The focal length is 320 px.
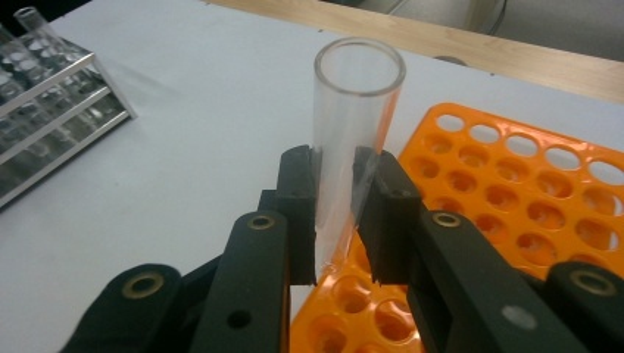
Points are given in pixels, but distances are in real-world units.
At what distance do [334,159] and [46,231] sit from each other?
0.283 m

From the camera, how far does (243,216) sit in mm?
77

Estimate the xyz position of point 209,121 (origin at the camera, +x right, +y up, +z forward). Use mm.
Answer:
(-99, 55, 312)

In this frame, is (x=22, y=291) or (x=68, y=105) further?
(x=68, y=105)

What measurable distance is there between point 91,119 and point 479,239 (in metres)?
0.342

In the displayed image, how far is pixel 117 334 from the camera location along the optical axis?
0.048 meters

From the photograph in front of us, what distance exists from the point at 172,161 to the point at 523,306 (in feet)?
0.933

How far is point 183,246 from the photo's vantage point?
9.18 inches

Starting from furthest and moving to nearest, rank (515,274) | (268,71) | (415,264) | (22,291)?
(268,71)
(22,291)
(415,264)
(515,274)

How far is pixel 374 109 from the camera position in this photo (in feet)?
0.216

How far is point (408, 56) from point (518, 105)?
11.9 cm

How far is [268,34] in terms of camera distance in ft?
1.302

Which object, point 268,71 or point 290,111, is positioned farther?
point 268,71

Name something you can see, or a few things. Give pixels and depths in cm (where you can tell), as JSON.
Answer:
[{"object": "orange tube rack", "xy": [515, 205], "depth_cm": 17.4}, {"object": "clear glass test tube", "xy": [355, 116]}]

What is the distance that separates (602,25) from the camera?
4.459 ft

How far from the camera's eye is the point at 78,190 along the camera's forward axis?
0.275m

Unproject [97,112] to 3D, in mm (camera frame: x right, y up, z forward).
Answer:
(-202, 62, 301)

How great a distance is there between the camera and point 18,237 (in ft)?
0.825
